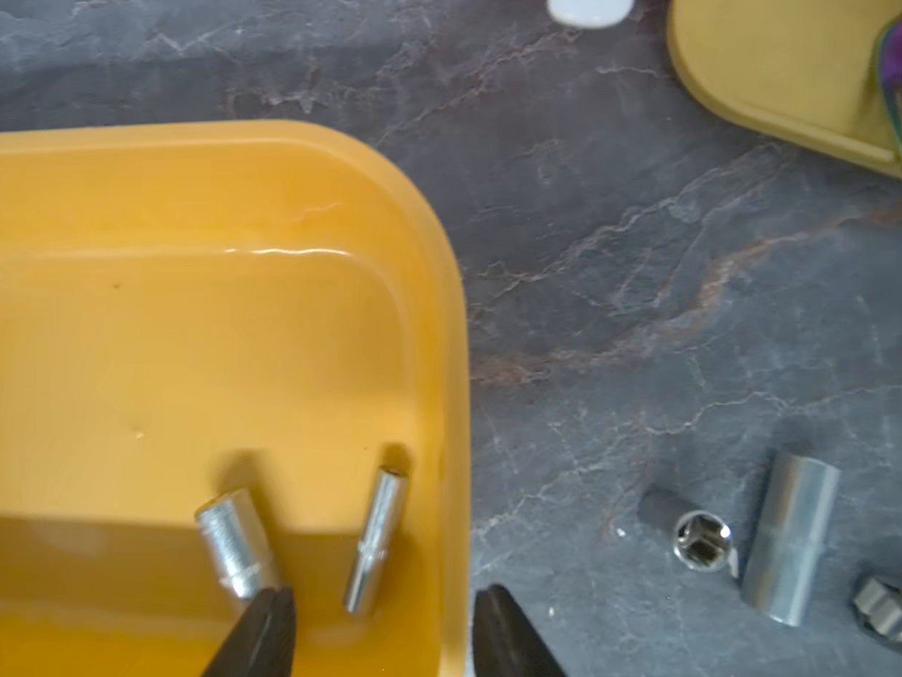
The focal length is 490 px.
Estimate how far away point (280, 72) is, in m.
0.193
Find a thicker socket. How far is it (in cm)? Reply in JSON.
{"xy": [236, 553], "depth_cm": 16.3}
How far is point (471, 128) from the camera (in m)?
0.183
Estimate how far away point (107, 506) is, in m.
0.187
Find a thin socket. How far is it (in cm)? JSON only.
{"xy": [376, 542], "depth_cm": 16.8}
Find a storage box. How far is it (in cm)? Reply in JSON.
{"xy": [77, 354], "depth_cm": 19.1}
